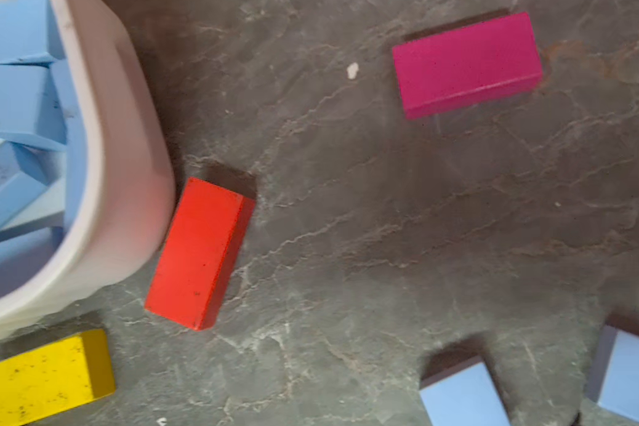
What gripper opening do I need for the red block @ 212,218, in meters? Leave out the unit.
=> 0.032
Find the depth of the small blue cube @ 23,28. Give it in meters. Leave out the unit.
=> 0.192
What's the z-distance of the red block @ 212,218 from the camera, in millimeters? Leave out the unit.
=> 188
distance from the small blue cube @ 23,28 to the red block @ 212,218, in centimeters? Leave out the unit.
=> 12.2
